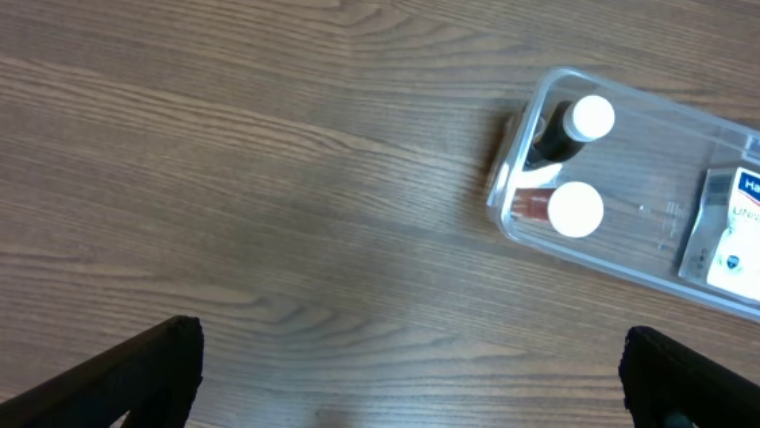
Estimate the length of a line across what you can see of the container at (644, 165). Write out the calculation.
True size ~ 16.9 cm
Edge pixels: (655, 287), (711, 117)
Size in the image = sqrt((711 - 655)**2 + (287 - 117)**2) = 179 px
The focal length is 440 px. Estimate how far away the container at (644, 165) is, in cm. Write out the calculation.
Distance from the camera = focal length * true size / size in the image = 440 * 16.9 / 179 = 41.5 cm
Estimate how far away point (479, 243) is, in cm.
40.8
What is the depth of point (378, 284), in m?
0.401
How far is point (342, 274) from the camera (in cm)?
39.9
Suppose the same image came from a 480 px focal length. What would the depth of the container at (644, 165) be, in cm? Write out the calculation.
Distance from the camera = focal length * true size / size in the image = 480 * 16.9 / 179 = 45.3 cm
